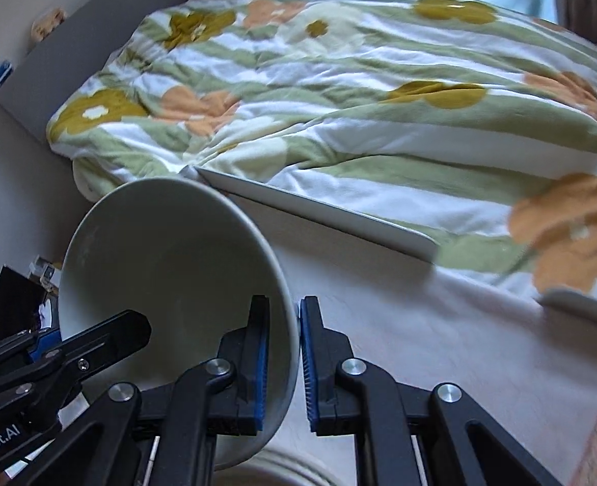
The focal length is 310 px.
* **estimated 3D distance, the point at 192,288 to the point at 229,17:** 110.5 cm
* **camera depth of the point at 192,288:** 13.8 cm
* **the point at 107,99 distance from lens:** 73.3 cm
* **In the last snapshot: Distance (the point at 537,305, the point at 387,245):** 14.5 cm
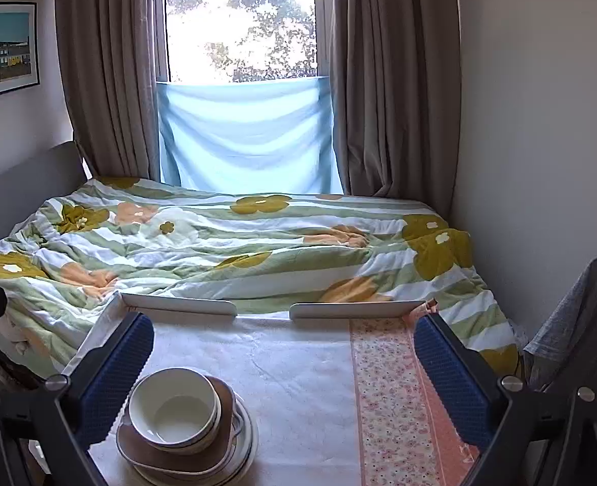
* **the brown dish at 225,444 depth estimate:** 28.3 cm
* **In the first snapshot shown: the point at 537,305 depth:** 19.9 cm
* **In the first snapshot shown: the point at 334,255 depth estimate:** 27.1 cm
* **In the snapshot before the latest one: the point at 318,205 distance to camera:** 26.6 cm
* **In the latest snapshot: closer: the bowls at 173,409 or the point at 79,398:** the point at 79,398
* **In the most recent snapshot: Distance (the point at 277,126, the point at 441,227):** 99.0 cm
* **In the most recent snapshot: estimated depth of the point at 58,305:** 72.9 cm
